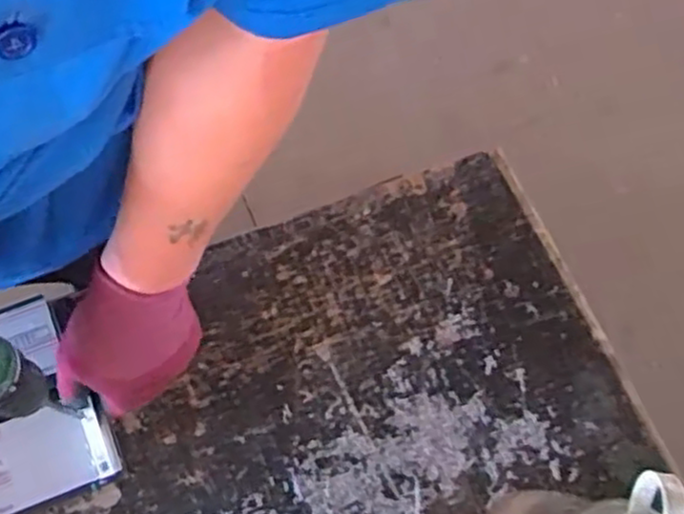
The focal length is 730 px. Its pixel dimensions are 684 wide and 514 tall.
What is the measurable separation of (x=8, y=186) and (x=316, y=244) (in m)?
0.359

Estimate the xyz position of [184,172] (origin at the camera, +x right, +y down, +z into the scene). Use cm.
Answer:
(-9.8, -5.2, 43.6)

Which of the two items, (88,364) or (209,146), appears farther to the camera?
(88,364)

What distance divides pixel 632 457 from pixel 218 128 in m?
0.499

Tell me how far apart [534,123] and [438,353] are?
1.232 metres

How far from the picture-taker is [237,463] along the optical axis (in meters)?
0.633

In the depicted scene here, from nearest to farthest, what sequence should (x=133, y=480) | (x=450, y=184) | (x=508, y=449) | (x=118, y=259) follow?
(x=118, y=259) < (x=133, y=480) < (x=508, y=449) < (x=450, y=184)

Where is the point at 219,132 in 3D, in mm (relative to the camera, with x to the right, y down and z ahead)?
(-72, -73, 413)

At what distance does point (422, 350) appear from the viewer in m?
0.690

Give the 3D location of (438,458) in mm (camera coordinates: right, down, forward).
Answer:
(80, 174, 664)

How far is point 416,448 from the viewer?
0.663 m

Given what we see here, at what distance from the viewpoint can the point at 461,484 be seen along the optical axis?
2.173 ft

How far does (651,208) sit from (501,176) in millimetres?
1460

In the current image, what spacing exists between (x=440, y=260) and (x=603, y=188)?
4.892 feet

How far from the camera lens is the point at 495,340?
708 mm

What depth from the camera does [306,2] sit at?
0.343 m

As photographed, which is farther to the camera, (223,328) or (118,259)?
(223,328)

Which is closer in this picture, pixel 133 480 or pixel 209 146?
pixel 209 146

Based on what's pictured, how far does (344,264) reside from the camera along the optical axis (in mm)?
697

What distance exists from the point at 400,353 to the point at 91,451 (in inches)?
11.26

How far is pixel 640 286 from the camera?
1826mm

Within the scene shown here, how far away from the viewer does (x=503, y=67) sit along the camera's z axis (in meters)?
1.819

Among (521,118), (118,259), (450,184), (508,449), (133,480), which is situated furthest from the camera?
(521,118)
